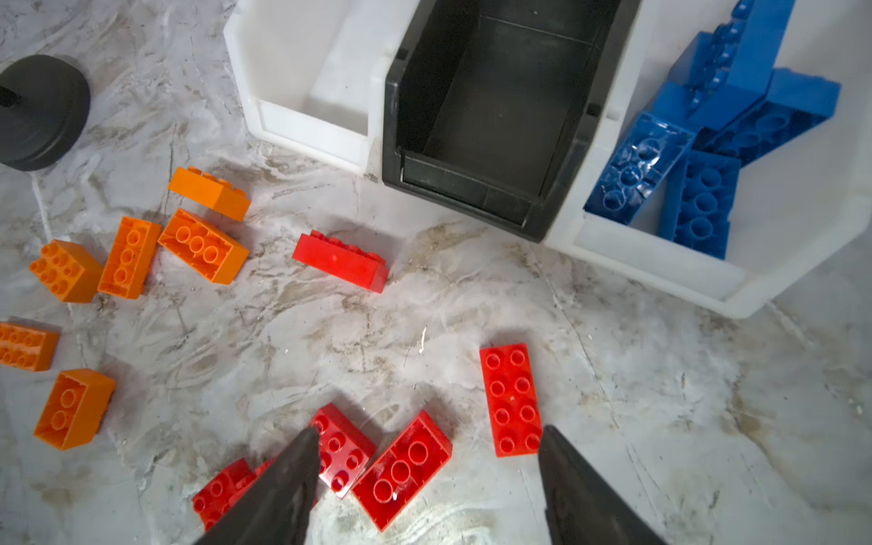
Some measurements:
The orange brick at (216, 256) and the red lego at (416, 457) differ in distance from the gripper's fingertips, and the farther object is the orange brick.
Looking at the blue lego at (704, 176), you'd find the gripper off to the left in this shot.
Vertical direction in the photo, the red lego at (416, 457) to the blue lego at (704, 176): up.
